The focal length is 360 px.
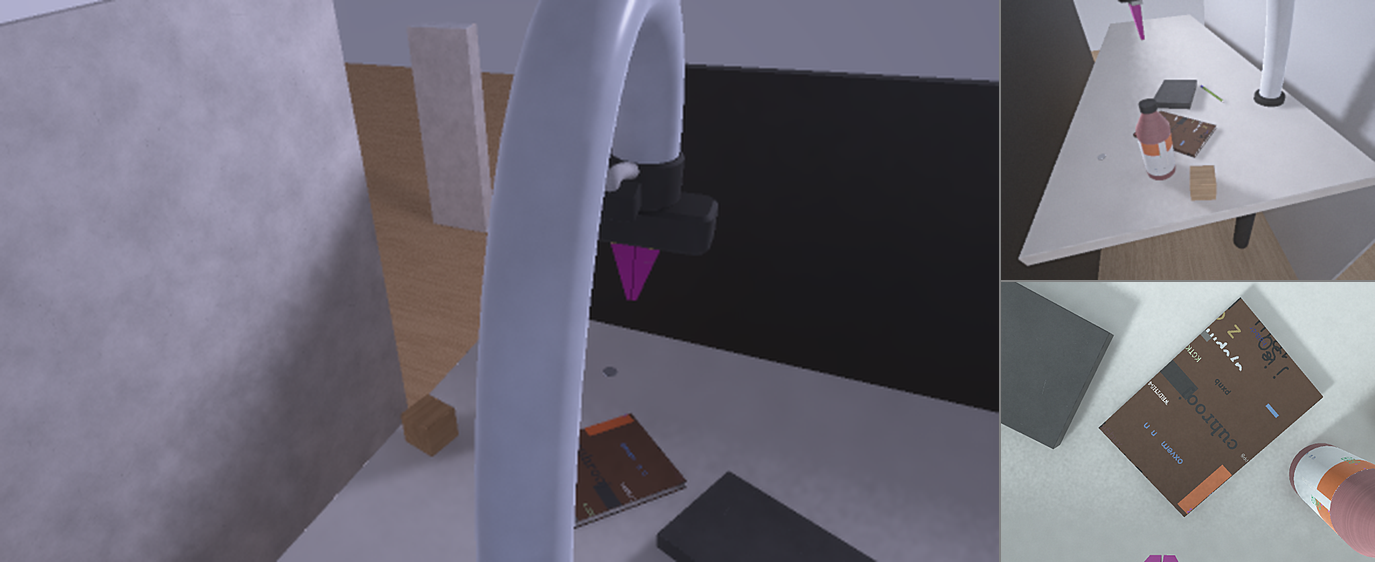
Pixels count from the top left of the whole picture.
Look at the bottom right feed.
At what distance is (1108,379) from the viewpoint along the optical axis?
344mm

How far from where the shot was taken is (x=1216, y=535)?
0.370 m

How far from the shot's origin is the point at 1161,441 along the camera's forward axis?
344 mm

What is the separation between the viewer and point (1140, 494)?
0.361 m

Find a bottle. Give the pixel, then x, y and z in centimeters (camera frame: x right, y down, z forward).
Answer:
(1350,497), at (11.2, 5.3, 24.8)

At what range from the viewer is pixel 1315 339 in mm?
346

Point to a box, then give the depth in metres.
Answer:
(1028,356), 0.317 metres

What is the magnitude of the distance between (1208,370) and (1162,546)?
188mm

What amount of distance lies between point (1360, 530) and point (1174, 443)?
0.174 m

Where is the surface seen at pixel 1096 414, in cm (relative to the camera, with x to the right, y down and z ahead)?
(-8.9, -0.8, 34.8)

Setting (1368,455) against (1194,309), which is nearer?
(1194,309)

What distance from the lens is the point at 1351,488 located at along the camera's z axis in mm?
251

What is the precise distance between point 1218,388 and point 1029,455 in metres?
0.198

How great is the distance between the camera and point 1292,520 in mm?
371

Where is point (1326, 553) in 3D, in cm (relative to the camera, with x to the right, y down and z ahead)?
(14.7, 14.0, 37.7)

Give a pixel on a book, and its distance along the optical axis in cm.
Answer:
(1211, 408), 34.1 cm

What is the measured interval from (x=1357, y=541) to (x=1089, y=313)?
29.3 cm

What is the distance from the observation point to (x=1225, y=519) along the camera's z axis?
0.368 metres
